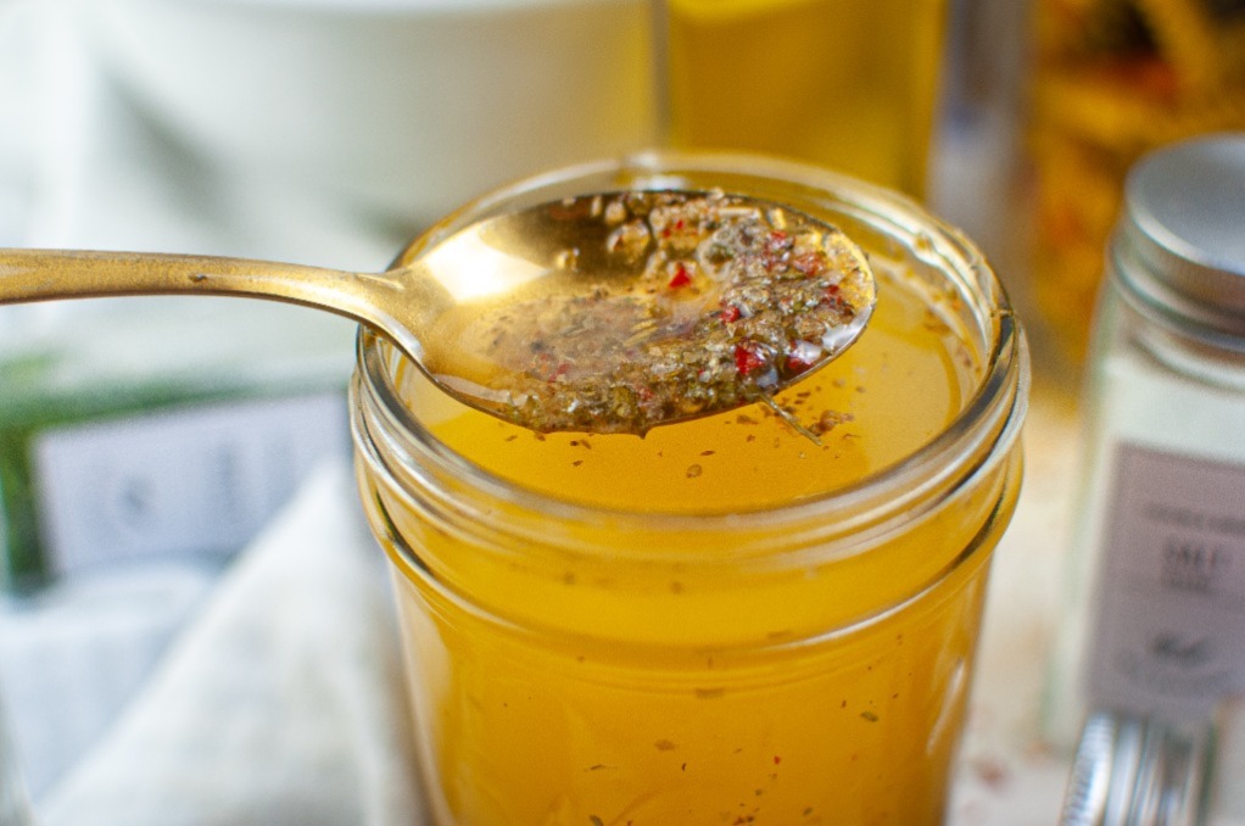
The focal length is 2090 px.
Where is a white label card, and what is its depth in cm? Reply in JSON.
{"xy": [178, 478], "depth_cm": 32.8}
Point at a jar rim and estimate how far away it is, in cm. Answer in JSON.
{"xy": [822, 509], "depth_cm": 20.0}
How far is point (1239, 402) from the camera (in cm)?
25.3
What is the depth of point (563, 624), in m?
0.207
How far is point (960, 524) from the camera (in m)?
0.213
